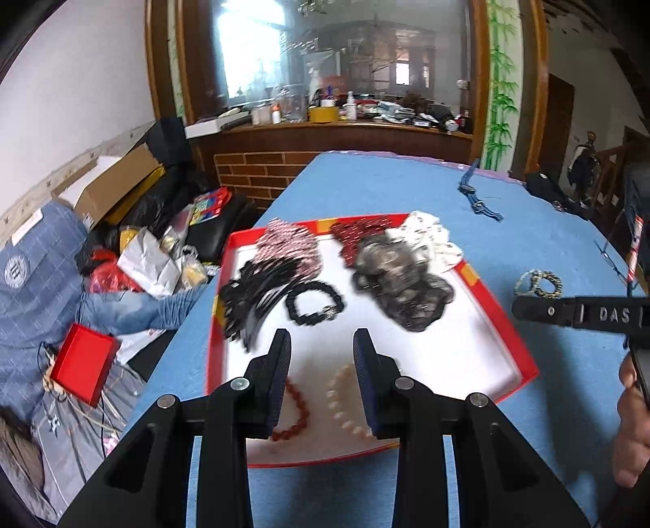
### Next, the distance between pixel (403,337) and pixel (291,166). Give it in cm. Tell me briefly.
Approximately 86.2 centimeters.

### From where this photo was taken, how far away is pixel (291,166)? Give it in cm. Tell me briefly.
Pixel (291,166) sits about 90.8 centimeters away.

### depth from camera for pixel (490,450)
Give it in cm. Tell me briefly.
Looks like 4.2 centimeters.

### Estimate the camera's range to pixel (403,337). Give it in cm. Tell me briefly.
21.2 centimeters, roughly.

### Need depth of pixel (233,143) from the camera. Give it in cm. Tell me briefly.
Around 92.1 centimeters.

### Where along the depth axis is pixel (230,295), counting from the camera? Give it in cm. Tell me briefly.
Around 21.5 centimeters.

